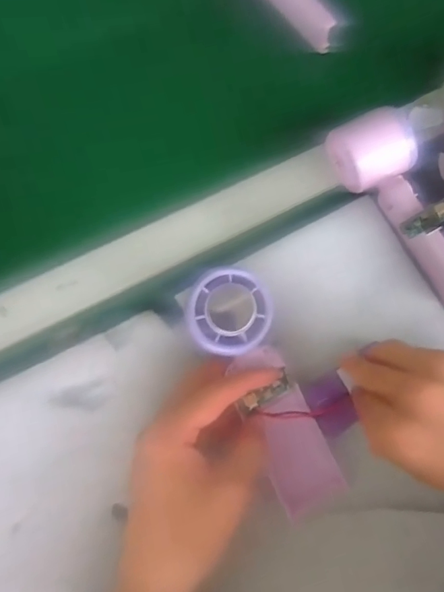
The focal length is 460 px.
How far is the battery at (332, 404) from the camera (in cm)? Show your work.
Endpoints: (321, 376), (344, 432)
Real size ≈ 4.1 cm
Size in the image = √((344 − 321)² + (432 − 376)²) = 61 px
Depth = focal length × real size ÷ size in the image = 460 × 4.1 ÷ 61 = 30.9 cm
